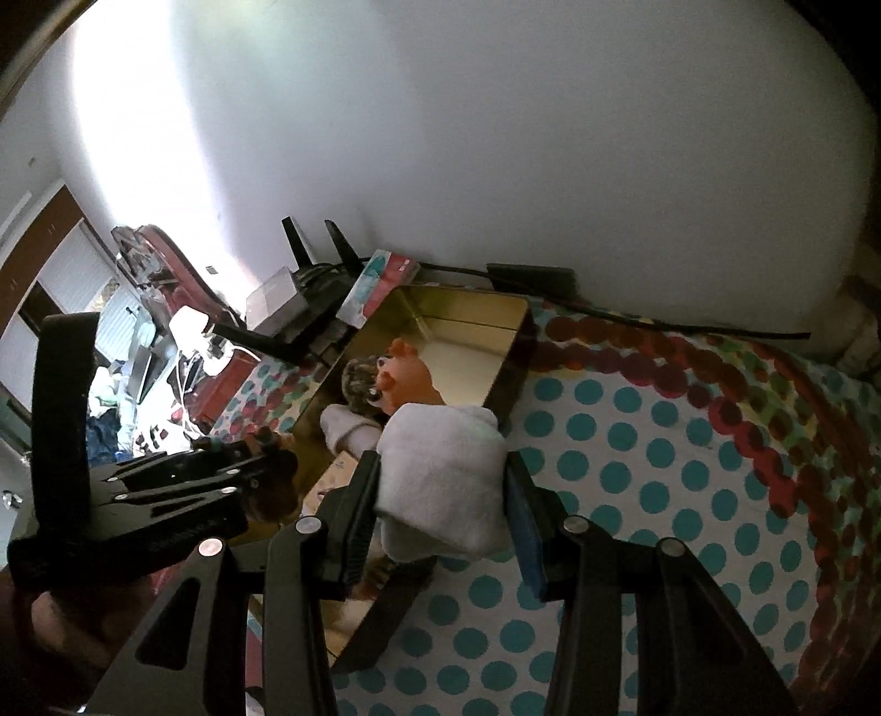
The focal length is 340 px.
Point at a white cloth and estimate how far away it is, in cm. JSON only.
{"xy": [441, 468], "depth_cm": 10.5}
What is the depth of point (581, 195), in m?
0.242
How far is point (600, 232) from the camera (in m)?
0.261
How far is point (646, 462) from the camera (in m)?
0.211
